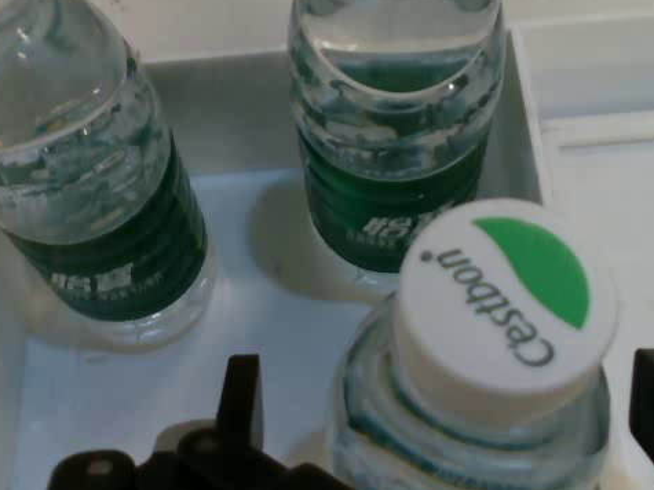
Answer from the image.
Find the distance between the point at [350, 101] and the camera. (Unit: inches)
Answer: 8.6
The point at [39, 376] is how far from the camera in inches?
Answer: 12.8
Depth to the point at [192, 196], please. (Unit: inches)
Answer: 11.4
